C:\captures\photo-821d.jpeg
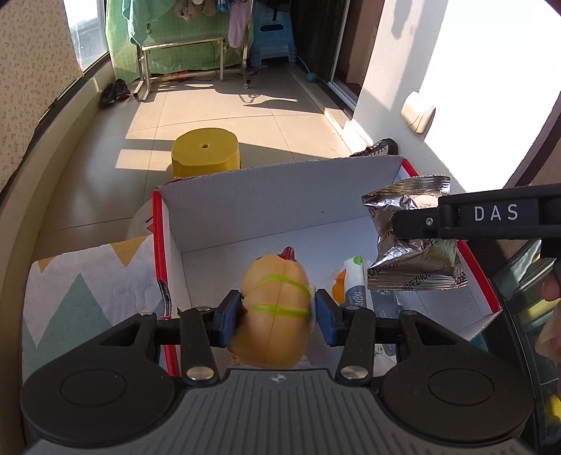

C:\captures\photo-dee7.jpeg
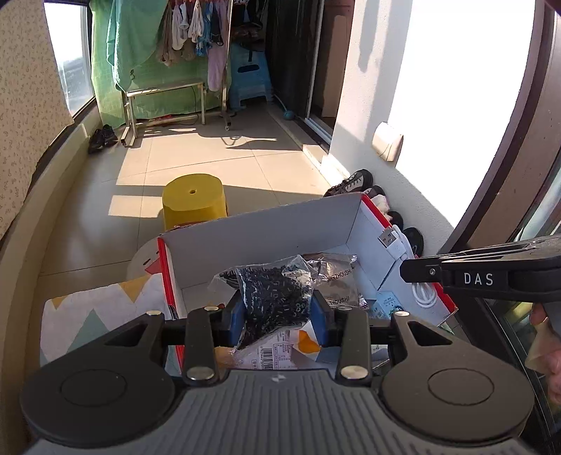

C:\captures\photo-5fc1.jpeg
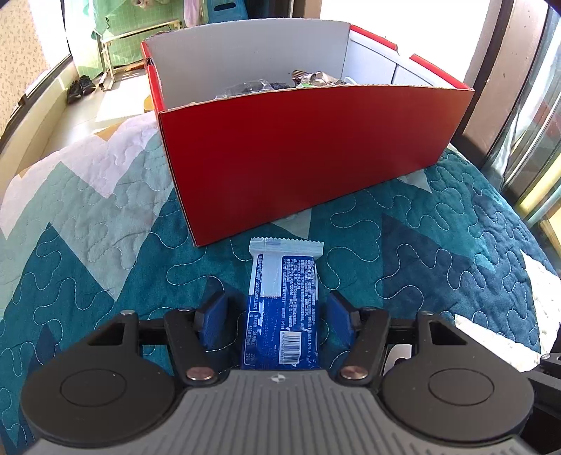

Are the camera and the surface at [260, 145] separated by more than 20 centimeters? No.
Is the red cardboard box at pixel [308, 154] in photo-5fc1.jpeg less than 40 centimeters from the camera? Yes.
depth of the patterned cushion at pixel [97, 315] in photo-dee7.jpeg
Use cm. Approximately 29.6 centimeters.
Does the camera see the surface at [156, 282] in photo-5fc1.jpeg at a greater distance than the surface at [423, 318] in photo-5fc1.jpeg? Yes.
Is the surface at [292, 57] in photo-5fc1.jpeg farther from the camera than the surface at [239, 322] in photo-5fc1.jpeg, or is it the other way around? The surface at [292, 57] in photo-5fc1.jpeg is the more distant one.
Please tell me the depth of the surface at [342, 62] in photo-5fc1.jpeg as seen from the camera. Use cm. Estimated at 31.6 centimeters.
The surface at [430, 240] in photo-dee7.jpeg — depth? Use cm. Close to 71.5 centimeters.
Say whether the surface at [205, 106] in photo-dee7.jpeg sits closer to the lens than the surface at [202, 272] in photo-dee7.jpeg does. No.
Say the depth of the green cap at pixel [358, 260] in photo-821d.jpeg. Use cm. The depth is 23.2 centimeters.
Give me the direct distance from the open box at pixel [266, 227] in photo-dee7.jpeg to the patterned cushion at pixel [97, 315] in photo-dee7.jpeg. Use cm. Close to 27.3 centimeters.
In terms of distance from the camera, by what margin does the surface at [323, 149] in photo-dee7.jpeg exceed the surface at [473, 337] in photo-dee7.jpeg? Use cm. That's about 81.0 centimeters.
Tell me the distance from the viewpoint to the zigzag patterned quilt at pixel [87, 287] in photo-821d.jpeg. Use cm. 25.4 centimeters.
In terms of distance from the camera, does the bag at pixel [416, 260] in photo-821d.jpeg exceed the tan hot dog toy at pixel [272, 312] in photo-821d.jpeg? Yes.
